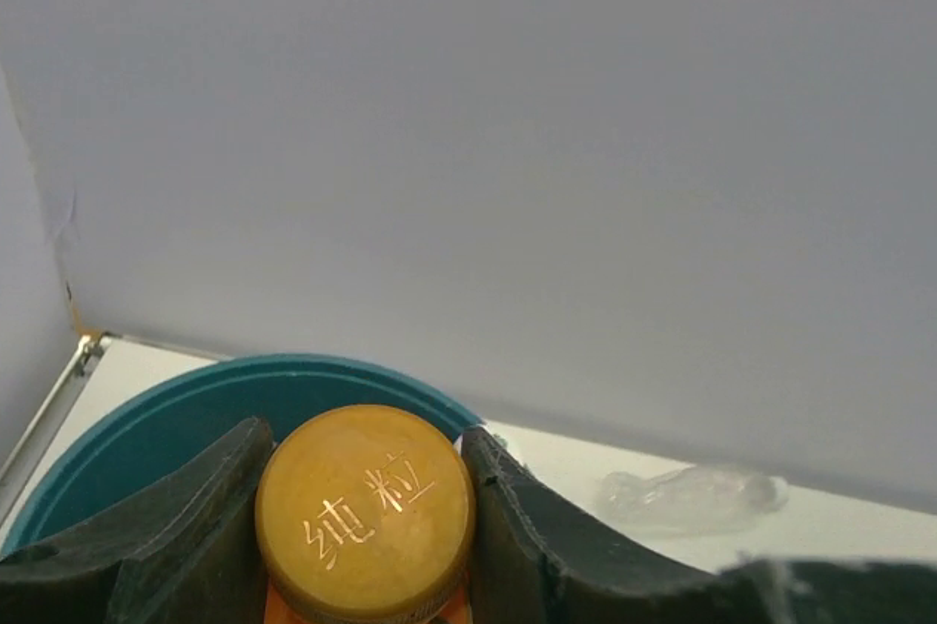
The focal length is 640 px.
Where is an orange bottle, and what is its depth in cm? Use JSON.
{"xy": [363, 510], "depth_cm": 10.1}
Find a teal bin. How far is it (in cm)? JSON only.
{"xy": [154, 433], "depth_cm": 31.5}
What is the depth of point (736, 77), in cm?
40.8
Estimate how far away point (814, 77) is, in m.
0.401
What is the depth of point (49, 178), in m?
0.547
